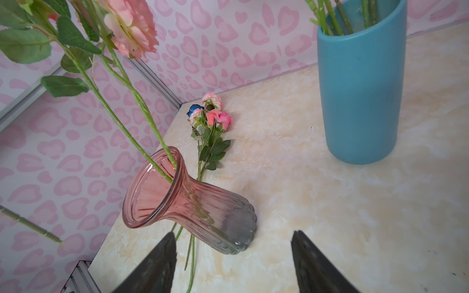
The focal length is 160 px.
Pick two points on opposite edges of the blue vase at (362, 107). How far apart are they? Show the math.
True size ≈ 20.1 cm
Opposite edges: (362, 15), (362, 164)
Size in the image = 164 − 15 = 149 px
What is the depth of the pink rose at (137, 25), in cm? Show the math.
True size ≈ 3.8 cm
Opposite edges: (112, 31), (153, 22)
Size in the image = √((153 − 112)² + (31 − 22)²) = 42 px
Depth = focal length × true size / size in the image = 160 × 3.8 / 42 = 14.5 cm
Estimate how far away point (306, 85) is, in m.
0.45
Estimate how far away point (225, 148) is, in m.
0.47
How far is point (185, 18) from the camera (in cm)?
53.2
